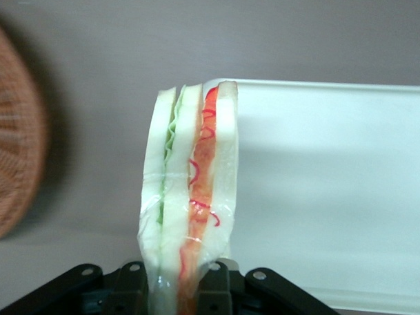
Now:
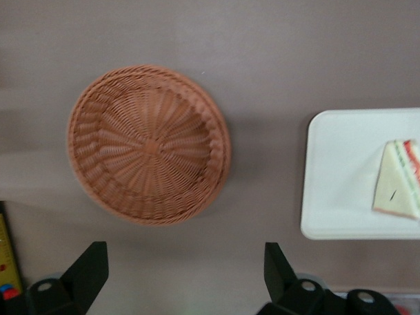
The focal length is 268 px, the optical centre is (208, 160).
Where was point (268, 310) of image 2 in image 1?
on the gripper
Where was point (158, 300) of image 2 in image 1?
out of view
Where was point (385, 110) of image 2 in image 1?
[326, 87]
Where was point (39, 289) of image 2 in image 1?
on the gripper
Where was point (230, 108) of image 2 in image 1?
[73, 67]
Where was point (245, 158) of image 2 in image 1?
[101, 153]
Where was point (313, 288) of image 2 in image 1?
on the gripper
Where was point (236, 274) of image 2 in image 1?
out of view
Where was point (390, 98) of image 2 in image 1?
[334, 67]
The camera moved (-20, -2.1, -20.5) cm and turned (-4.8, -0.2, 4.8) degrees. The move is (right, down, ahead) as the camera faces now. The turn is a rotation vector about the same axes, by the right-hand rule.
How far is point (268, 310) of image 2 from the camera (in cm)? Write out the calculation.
In image 1: it moves with the camera, so can't triangulate
Estimated depth ≈ 8.4 cm
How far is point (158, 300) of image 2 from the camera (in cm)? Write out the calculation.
In image 1: out of view, so can't triangulate
Estimated depth ≈ 63.8 cm
